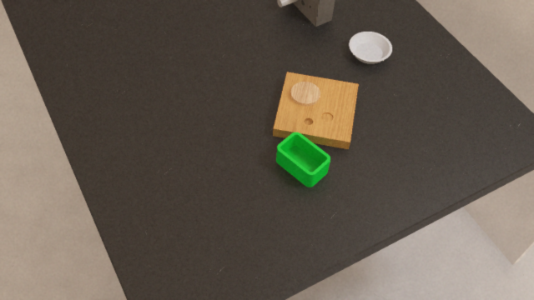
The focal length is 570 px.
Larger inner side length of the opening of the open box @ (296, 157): 62 millimetres
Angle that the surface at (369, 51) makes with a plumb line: 90°
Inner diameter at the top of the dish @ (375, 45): 65 millimetres
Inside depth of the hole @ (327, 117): 3 millimetres
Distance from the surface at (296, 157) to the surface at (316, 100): 101 millimetres
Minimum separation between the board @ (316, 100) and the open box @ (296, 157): 9 millimetres
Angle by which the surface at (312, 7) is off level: 90°
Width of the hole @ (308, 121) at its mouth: 14 millimetres
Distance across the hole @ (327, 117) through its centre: 18 millimetres
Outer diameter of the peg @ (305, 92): 46 millimetres
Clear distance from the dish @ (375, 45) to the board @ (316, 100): 57 millimetres
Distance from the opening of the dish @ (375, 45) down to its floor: 14 millimetres
